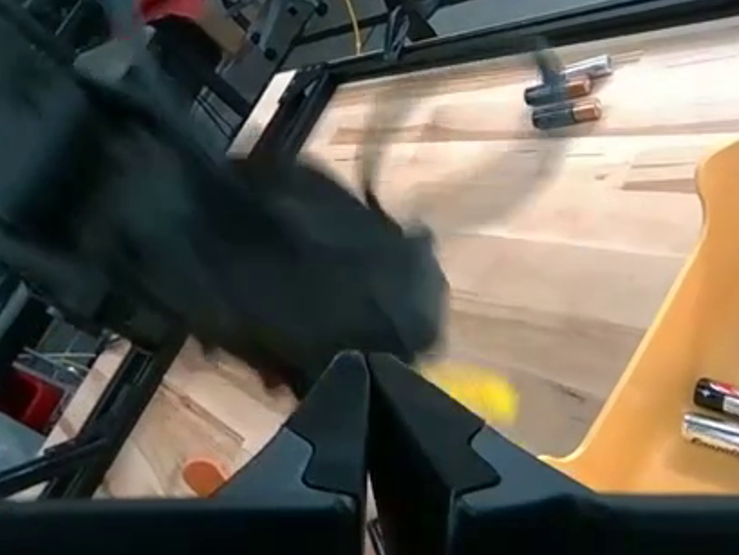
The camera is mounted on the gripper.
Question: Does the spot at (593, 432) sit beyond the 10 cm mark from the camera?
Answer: yes

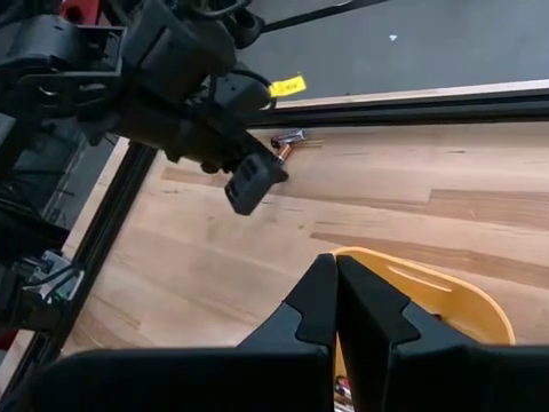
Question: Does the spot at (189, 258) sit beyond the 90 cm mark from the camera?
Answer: no

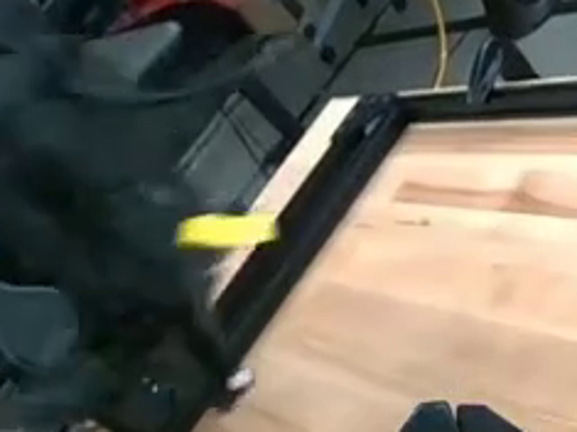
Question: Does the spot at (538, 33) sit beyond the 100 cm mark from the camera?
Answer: yes

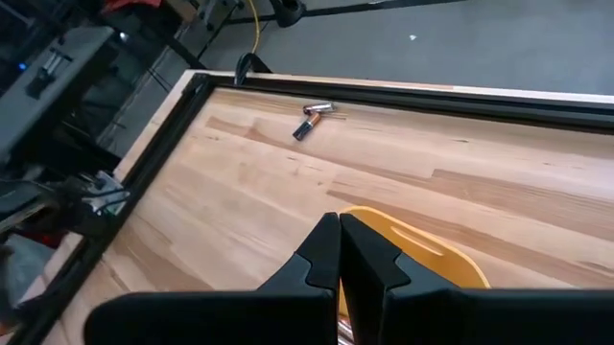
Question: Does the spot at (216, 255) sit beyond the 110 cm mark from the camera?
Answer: no

